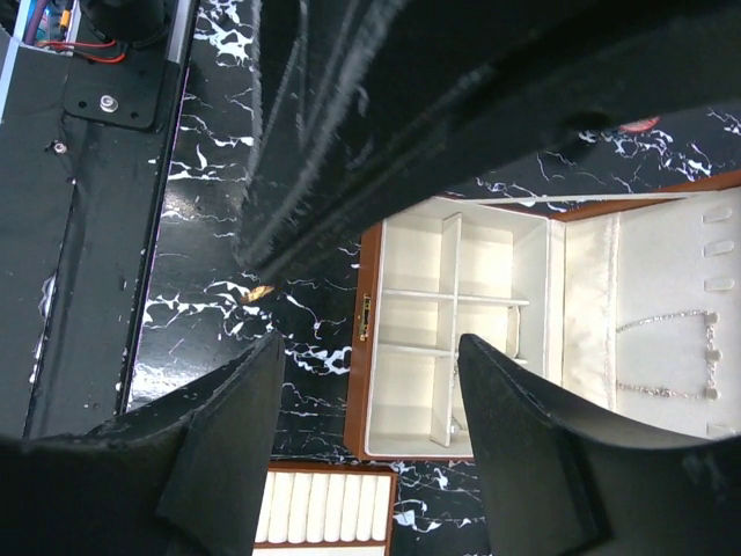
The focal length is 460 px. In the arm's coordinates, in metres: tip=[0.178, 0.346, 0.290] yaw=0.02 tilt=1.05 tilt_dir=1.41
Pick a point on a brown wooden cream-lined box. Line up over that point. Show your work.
Brown wooden cream-lined box: pixel (547, 289)
Going straight down, the gripper lands at: (281, 349)
Error right in the picture ≈ 0.237 m
Error up in the picture ≈ 0.054 m
Picture right, in the arm's axes = (cos(yaw), sin(yaw)) = (cos(0.02), sin(0.02)) = (1.000, 0.020)
Picture up, in the arm's axes = (-sin(yaw), cos(yaw)) = (-0.020, 1.000)
Move = error right × picture right + error up × picture up = 0.237 × (1.000, 0.020) + 0.054 × (-0.020, 1.000) = (0.236, 0.059) m
Goal = tip + move = (0.178, 0.346) + (0.236, 0.059) = (0.414, 0.405) m
Distance to move = √(0.236² + 0.059²) = 0.243 m
Lined up before moving (within 0.02 m)? 0.243 ≥ 0.02, so no
